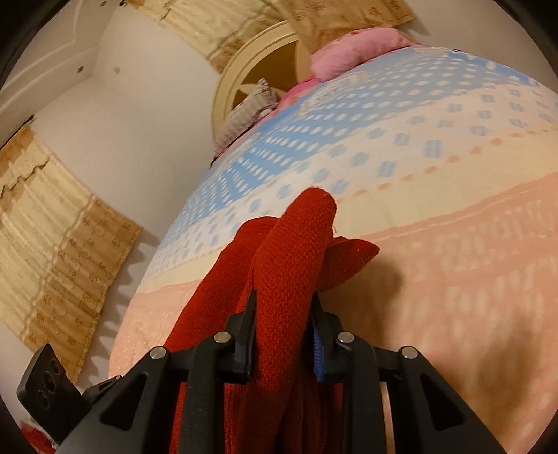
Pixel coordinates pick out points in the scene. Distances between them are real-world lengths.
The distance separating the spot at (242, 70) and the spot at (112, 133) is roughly fifty-nine inches.
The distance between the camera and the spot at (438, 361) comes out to four inches.
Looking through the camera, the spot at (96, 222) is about fifty-one inches away.
